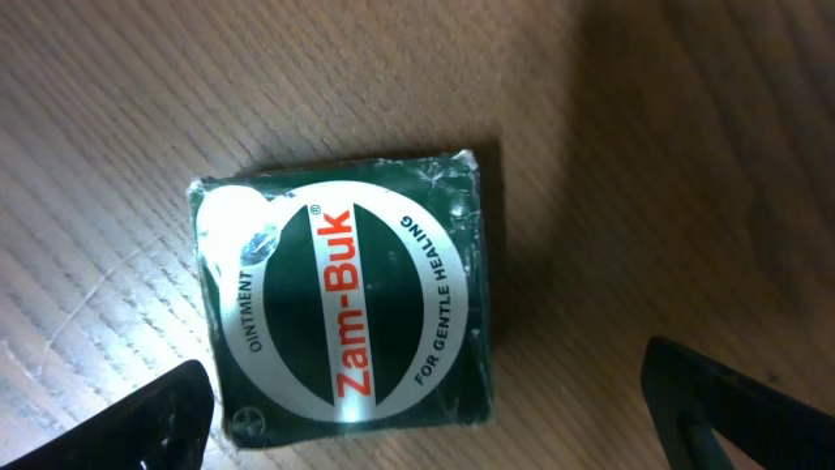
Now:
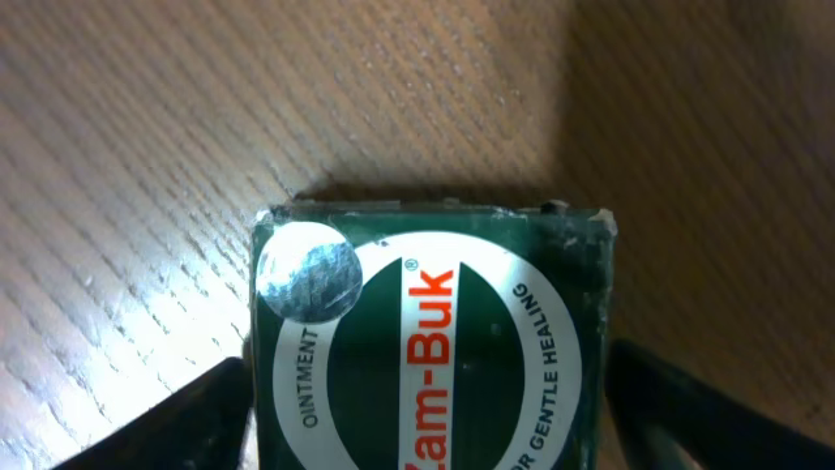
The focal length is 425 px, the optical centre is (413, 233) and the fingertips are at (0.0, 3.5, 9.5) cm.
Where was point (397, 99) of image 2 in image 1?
[293, 79]
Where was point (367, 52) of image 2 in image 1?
[266, 40]
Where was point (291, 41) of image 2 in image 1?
[203, 32]
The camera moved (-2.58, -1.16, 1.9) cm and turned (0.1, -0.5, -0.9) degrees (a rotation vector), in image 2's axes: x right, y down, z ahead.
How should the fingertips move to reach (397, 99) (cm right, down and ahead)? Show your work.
Same point in image 1: (293, 79)
Lens distortion: small
Corrected for the turn = (293, 79) rotated by (-0.1, 0.5, 0.9) degrees = (299, 78)
Disparity in x = 299 - 397 = -98 px
Pixels from centre = 299 - 413 = -114 px
Depth = (focal length · move right - pixels from centre · move ahead) / disparity = (425 · (-2.58) - (-114) · 1.9) / (-98) = (-1096.5 - (-216.6)) / (-98) = -879.9 / (-98) = 9.0 cm
Right of the camera = (x - centre x) · depth / focal length = (397 - 413) · 9.0 / 425 = -0.3 cm
Down from the camera = (y - centre y) · depth / focal length = (99 - 233) · 9.0 / 425 = -2.8 cm
From the fingertips = (right, down, depth) - fingertips = (-0.3, -2.8, 9.0) - (0.0, 3.5, 9.5) = (-0.3, -6.3, -0.5) cm
Between the fingers? no
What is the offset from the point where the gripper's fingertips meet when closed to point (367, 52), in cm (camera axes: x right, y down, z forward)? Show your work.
Same point in image 1: (266, 40)
Lens distortion: small
Corrected for the turn = (266, 40) rotated by (-0.1, 0.5, 0.9) degrees = (273, 39)
Disparity in x = 273 - 367 = -94 px
Pixels from centre = 273 - 413 = -140 px
Depth = (focal length · move right - pixels from centre · move ahead) / disparity = (425 · (-2.58) - (-140) · 1.9) / (-94) = (-1096.5 - (-266)) / (-94) = -830.5 / (-94) = 8.8 cm
Right of the camera = (x - centre x) · depth / focal length = (367 - 413) · 8.8 / 425 = -1.0 cm
Down from the camera = (y - centre y) · depth / focal length = (52 - 233) · 8.8 / 425 = -3.7 cm
From the fingertips = (right, down, depth) - fingertips = (-1.0, -3.7, 8.8) - (0.0, 3.5, 9.5) = (-1.0, -7.2, -0.7) cm
Between the fingers? no
